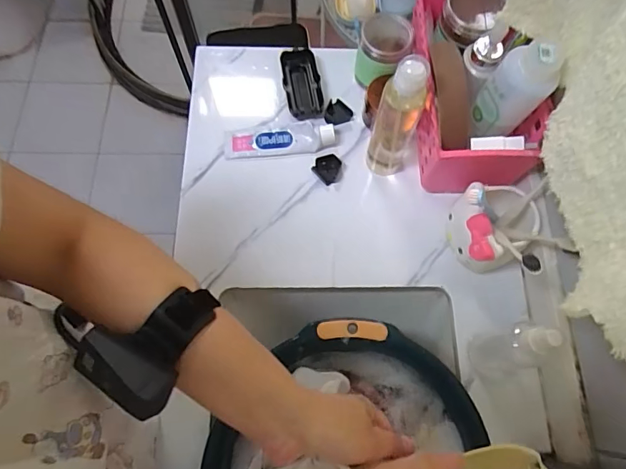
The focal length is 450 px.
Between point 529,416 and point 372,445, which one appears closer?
point 372,445

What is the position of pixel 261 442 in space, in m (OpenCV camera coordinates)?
(-0.037, 0.151, 0.333)

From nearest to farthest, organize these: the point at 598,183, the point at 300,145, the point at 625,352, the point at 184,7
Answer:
the point at 625,352
the point at 598,183
the point at 300,145
the point at 184,7

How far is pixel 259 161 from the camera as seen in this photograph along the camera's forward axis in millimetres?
644

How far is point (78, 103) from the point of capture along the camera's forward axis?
1.784 meters

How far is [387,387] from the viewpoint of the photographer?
569mm

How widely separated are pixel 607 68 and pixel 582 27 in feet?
0.299

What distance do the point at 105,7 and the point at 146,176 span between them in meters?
0.747

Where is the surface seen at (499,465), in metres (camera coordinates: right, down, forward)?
(0.178, 0.219, 0.433)

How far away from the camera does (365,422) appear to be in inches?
13.82

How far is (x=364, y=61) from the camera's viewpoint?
2.123 ft

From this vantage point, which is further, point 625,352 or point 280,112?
point 280,112

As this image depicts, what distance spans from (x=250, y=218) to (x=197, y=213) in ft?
0.233

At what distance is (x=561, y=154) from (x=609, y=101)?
0.078 metres

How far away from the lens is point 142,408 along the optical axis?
0.994 feet

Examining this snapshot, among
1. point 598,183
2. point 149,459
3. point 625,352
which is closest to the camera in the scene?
point 625,352

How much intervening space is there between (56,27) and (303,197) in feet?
5.801

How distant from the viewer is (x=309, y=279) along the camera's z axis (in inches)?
23.01

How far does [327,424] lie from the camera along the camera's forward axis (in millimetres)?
326

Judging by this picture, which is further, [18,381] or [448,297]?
[448,297]

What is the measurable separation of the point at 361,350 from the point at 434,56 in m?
0.367

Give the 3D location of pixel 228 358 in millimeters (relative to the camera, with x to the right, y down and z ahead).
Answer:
(-62, 91, 337)

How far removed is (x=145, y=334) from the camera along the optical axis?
0.331m
